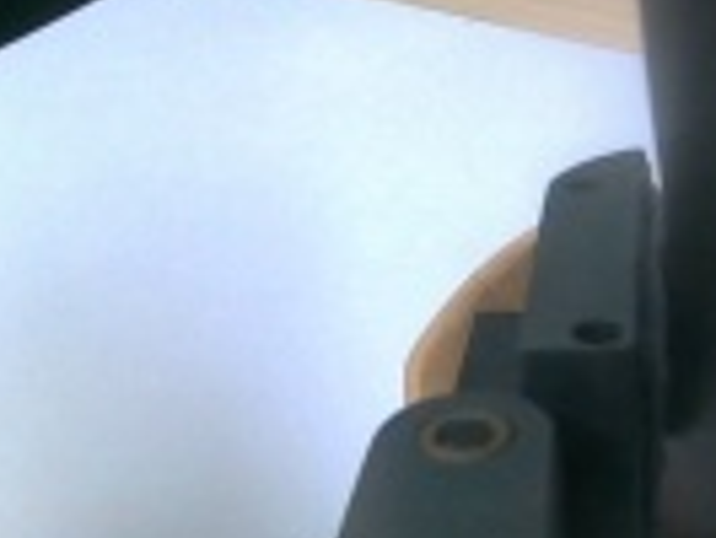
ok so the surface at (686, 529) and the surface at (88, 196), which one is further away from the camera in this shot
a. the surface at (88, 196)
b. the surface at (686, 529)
a.
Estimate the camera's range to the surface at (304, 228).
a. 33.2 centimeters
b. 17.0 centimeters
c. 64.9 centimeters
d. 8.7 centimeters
a.
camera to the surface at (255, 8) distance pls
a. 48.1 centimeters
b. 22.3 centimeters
a.
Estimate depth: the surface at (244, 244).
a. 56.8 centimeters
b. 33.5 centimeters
b.
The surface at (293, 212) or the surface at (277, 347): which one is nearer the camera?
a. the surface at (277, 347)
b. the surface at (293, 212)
a.
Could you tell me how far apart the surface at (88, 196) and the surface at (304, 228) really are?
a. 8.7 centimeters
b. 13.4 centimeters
a.
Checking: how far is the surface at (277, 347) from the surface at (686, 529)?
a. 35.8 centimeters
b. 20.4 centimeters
b.
